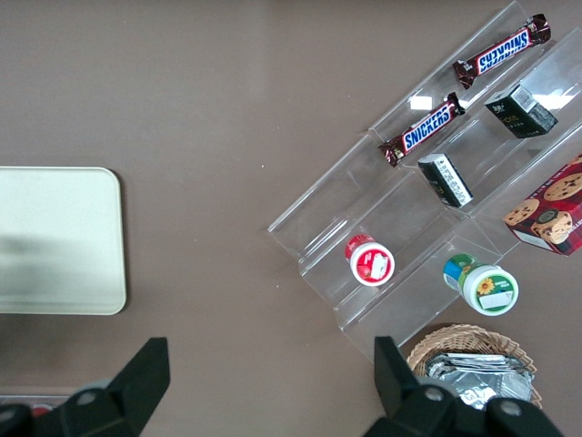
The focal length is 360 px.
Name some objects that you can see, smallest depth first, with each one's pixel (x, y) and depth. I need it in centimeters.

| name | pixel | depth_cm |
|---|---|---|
| white tub with sunflower | [489, 289] | 37.5 |
| small black box | [438, 170] | 43.0 |
| chocolate bar | [396, 148] | 51.3 |
| clear plastic organizer | [360, 192] | 59.9 |
| wicker basket | [467, 339] | 61.8 |

